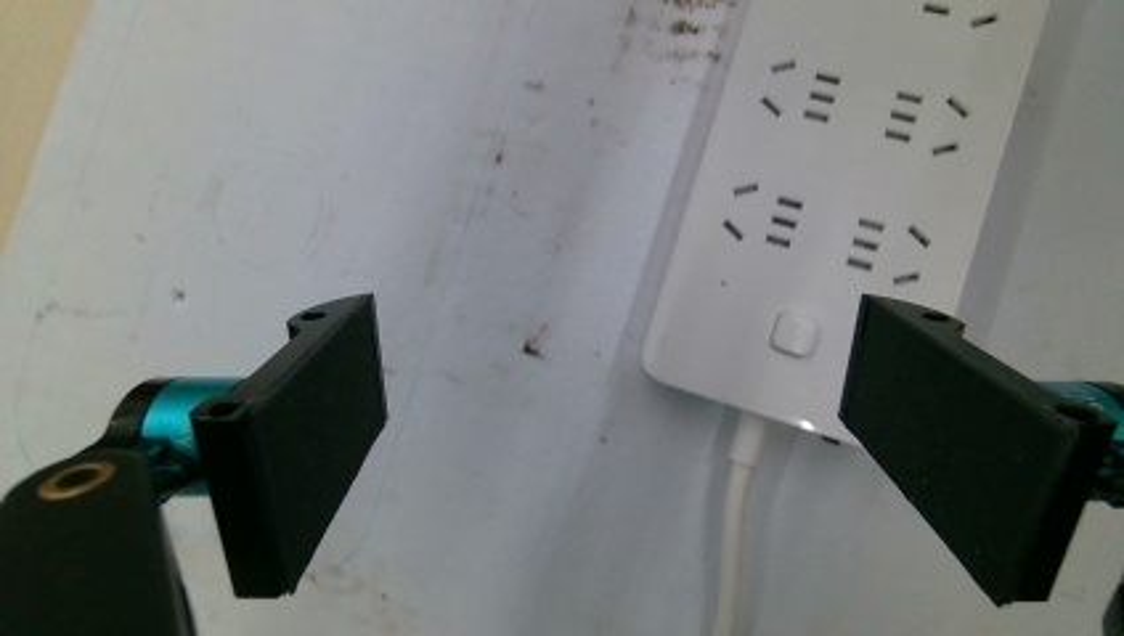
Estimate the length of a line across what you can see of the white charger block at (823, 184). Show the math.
True span: about 8.6 cm
Endpoints: (707, 149), (978, 231)
Span in the image = sqrt((978 - 707)^2 + (231 - 149)^2) = 283 px
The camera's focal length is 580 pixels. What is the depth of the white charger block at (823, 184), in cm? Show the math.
Distance from the camera = focal length * true span / span in the image = 580 * 8.6 / 283 = 17.6 cm
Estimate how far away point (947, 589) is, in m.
0.193
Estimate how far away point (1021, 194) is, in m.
0.198
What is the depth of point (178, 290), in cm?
24.4
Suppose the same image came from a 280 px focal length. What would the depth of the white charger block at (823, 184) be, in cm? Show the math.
Distance from the camera = focal length * true span / span in the image = 280 * 8.6 / 283 = 8.5 cm
